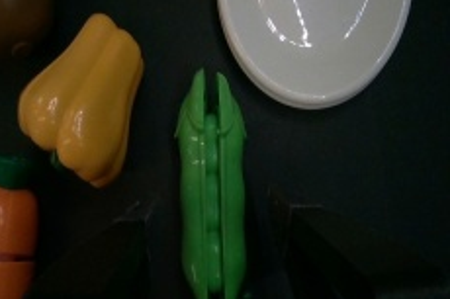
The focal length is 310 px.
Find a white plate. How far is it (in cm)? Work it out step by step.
Location: (321, 6)
Opposite edges: (220, 13), (407, 13)
Span in pixels = 407 - 220 = 187 px
Actual span ≈ 10.6 cm
Depth = focal length · actual span / span in pixels = 310 · 10.6 / 187 = 17.6 cm
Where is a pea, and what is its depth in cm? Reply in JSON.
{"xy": [210, 202], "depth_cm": 15.6}
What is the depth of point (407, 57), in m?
0.181
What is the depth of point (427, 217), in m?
0.176
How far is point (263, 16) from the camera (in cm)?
17.8
